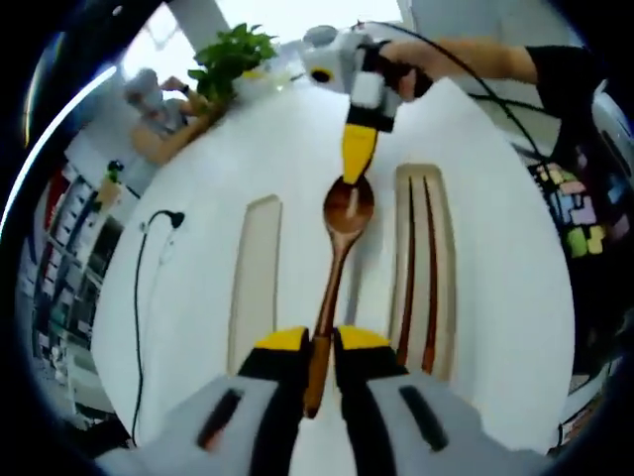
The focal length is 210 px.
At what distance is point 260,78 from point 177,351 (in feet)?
2.70

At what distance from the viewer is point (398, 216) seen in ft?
0.65

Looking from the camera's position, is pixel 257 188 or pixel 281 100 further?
pixel 281 100

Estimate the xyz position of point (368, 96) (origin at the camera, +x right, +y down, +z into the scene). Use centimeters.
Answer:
(3.6, -10.8, 13.4)

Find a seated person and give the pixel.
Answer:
(158, 114)

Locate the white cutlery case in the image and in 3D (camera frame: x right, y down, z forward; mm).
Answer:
(258, 273), at (-71, 42, 218)

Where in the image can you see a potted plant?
(233, 55)

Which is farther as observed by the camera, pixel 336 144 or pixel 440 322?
pixel 336 144

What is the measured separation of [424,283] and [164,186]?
29.67 inches

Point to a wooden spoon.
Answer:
[342, 238]

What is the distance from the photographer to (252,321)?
188 millimetres

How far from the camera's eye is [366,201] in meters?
0.16

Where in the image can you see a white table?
(515, 297)

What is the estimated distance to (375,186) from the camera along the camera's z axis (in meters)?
0.23

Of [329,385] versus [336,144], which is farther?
[336,144]

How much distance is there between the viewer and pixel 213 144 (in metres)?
0.54

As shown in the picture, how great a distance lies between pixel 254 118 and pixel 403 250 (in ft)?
1.88

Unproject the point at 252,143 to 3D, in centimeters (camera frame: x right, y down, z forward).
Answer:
(-15.8, -20.5, 41.5)

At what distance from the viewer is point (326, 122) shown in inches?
13.89

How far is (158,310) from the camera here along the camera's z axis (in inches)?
9.66

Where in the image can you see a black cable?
(137,268)

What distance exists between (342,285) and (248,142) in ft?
1.33

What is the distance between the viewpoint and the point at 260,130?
0.44 meters
